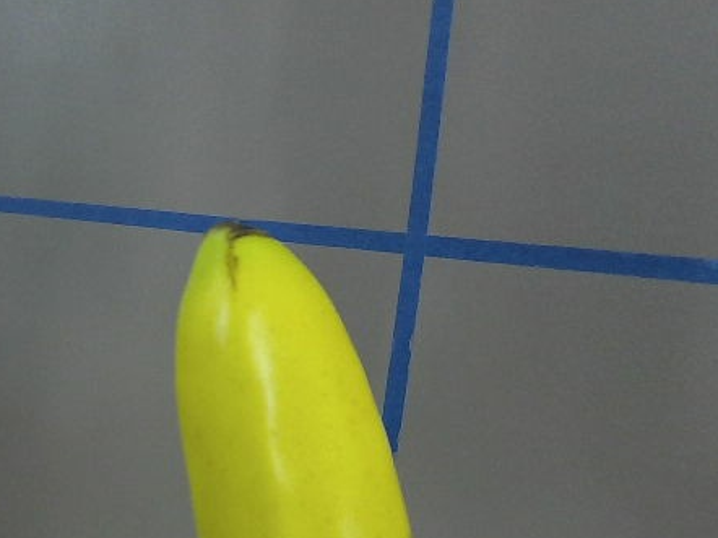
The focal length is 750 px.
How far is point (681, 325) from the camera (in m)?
0.312
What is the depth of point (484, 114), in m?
0.346
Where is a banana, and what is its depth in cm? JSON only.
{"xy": [301, 525], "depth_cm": 13.4}
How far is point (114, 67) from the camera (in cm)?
43.3
